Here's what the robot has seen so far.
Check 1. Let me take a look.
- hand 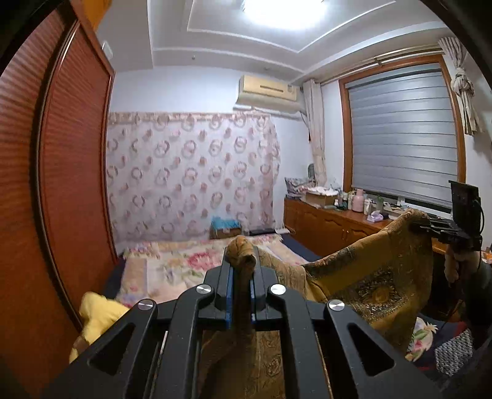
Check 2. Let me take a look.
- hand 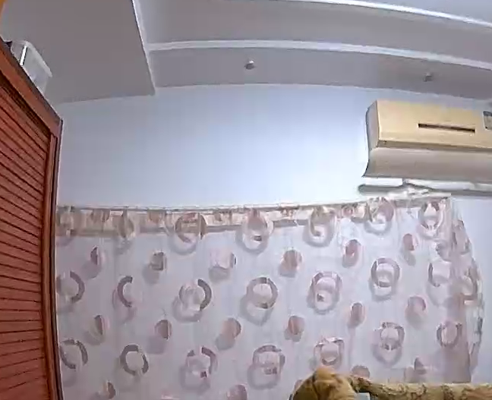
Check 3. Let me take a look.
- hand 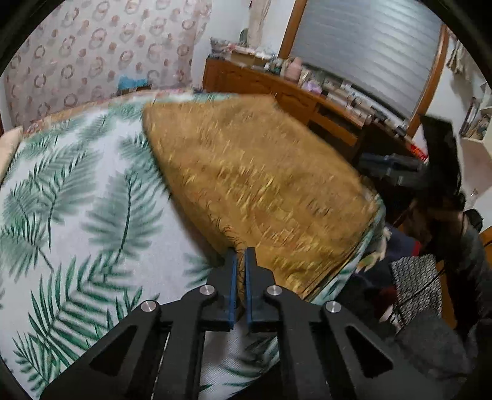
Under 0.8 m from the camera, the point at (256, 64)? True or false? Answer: false
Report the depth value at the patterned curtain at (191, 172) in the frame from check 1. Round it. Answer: 2.1 m
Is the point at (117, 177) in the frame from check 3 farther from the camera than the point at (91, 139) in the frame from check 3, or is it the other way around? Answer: the point at (91, 139) in the frame from check 3
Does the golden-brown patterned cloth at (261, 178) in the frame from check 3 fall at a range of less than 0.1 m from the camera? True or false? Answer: false
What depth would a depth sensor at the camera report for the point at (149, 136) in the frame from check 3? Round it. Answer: 0.2 m
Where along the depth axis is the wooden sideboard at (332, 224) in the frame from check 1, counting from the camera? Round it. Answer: 1.8 m
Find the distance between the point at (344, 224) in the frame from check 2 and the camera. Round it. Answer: 2.3 m
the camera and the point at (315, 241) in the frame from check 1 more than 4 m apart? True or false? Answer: false
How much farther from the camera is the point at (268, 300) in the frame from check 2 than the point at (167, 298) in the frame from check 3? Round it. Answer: 2.1 m
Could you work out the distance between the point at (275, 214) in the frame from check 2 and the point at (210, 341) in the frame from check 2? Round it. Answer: 0.7 m
